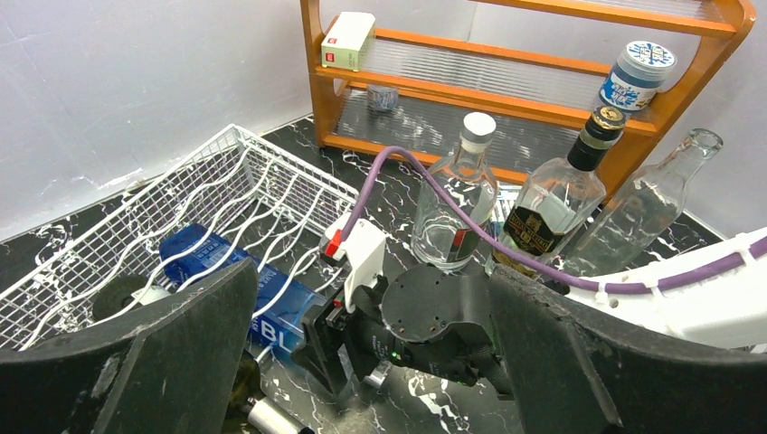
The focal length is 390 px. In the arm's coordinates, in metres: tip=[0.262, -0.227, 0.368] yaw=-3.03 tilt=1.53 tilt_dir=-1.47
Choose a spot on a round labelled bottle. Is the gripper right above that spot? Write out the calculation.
Round labelled bottle: pixel (563, 192)
Where the gripper would land: (357, 429)
Offset right in the picture ≈ 0.196 m
Offset up in the picture ≈ 0.179 m
Picture right, in the arm's axes = (cos(yaw), sin(yaw)) = (cos(-3.03), sin(-3.03)) = (-0.994, -0.111)
Picture up, in the arm's axes = (-sin(yaw), cos(yaw)) = (0.111, -0.994)
Move = offset right × picture right + offset up × picture up = 0.196 × (-0.994, -0.111) + 0.179 × (0.111, -0.994) = (-0.175, -0.200) m
Target = tip + move = (0.262, -0.227) + (-0.175, -0.200) = (0.087, -0.427) m
Length of the move = √((-0.175)² + (-0.200)²) = 0.266 m
Lined up (within 0.02 m)? 0.266 ≥ 0.02, so no
